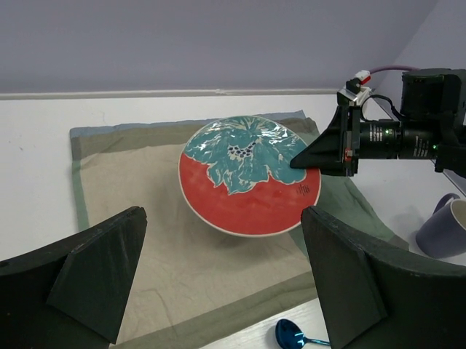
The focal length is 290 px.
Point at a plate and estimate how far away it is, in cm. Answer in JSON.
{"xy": [240, 185], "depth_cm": 43.3}
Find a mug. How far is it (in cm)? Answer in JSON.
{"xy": [440, 238], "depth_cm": 49.7}
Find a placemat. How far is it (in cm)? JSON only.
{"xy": [206, 283], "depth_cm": 40.3}
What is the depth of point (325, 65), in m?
0.790
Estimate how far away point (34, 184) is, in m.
0.445
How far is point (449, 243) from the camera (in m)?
0.489
